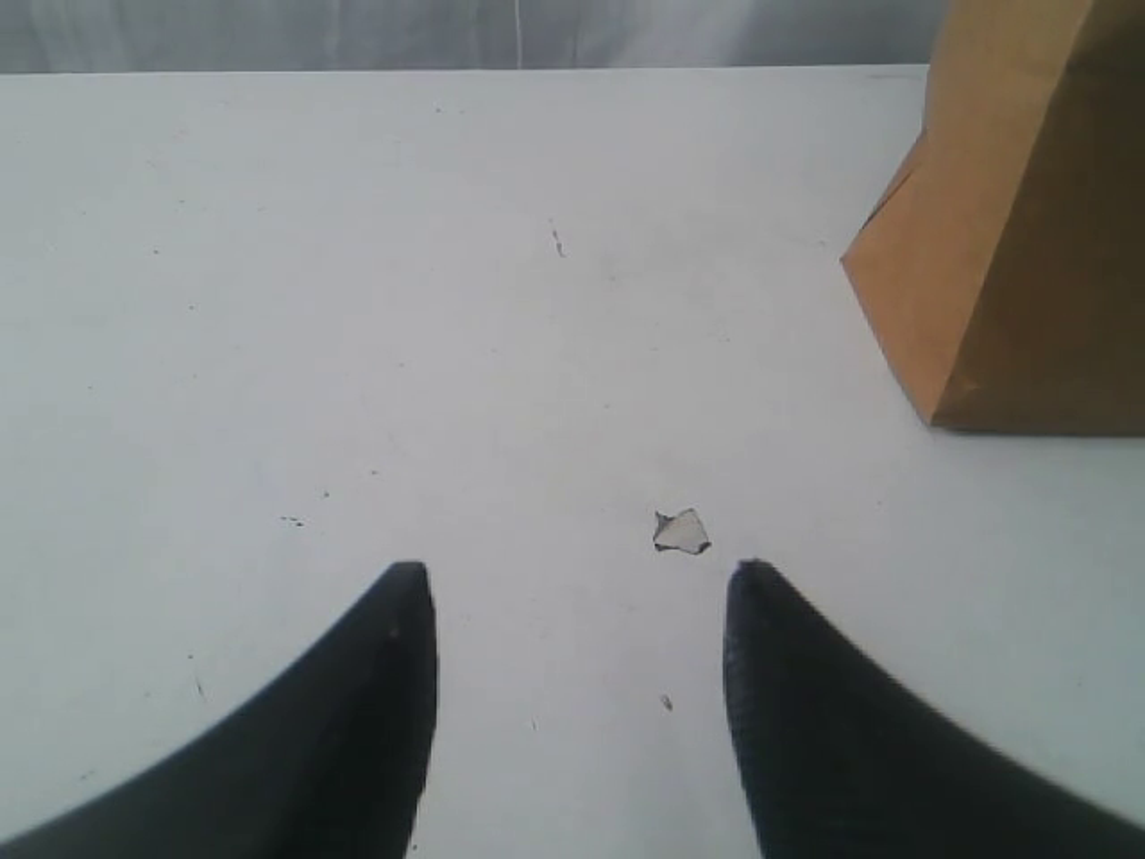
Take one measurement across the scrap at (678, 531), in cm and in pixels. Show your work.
Actual span ≈ 1.9 cm
Endpoints: (655, 531), (705, 531)
Span in the image = 705 - 655 = 50 px
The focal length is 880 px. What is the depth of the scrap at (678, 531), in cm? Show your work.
Distance from the camera = focal length × actual span / span in the image = 880 × 1.9 / 50 = 33.4 cm
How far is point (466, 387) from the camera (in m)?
0.41
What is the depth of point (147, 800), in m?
0.07
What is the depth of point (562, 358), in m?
0.43
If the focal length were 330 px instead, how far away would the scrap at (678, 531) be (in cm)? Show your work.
Distance from the camera = focal length × actual span / span in the image = 330 × 1.9 / 50 = 12.5 cm
